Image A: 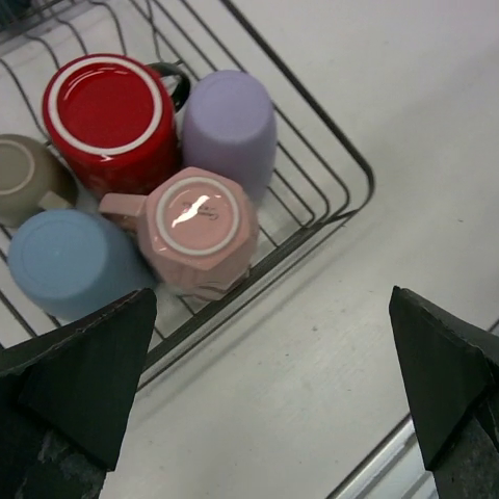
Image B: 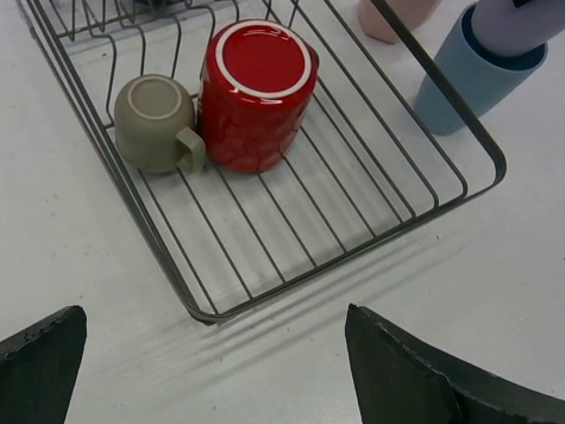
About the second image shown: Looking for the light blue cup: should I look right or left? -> right
